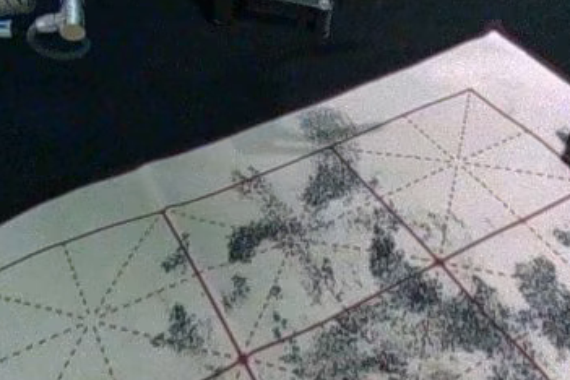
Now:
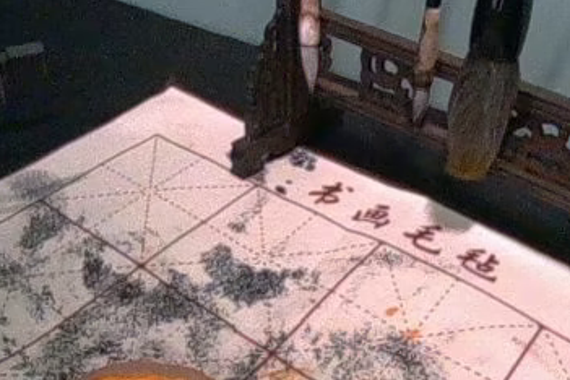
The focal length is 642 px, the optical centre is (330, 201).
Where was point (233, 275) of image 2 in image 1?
[556, 306]
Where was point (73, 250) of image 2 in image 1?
[362, 221]
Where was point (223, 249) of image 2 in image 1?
[545, 265]
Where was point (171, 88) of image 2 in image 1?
[493, 32]
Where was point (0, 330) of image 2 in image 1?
[272, 304]
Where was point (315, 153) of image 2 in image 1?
out of view
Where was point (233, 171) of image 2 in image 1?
[564, 158]
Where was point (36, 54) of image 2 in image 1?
out of view
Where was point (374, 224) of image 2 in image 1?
out of view
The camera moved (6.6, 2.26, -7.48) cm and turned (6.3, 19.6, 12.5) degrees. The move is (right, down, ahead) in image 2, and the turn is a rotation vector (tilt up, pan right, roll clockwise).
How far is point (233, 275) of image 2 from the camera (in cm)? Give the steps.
Match in image 1: (556, 306)
Lens distortion: small
Corrected for the turn = (556, 306) rotated by (-6.3, -19.6, -12.5) degrees = (355, 345)
Parallax in x = 355 − 233 = 122 px
Pixels from centre = 355 − 330 = 25 px
Depth = (focal length × move right − pixels from centre × move ahead) / parallax = (642 × 6.6 − 25 × (-7.48)) / 122 = (4237.2 − (-187)) / 122 = 4424.2 / 122 = 36.3 cm
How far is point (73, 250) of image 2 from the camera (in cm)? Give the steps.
Match in image 1: (362, 221)
Lens distortion: small
Corrected for the turn = (362, 221) rotated by (-6.3, -19.6, -12.5) degrees = (150, 312)
Parallax in x = 150 − 73 = 77 px
Pixels from centre = 150 − 330 = -180 px
Depth = (focal length × move right − pixels from centre × move ahead) / parallax = (642 × 6.6 − (-180) × (-7.48)) / 77 = (4237.2 − 1346.4) / 77 = 2890.8 / 77 = 37.5 cm
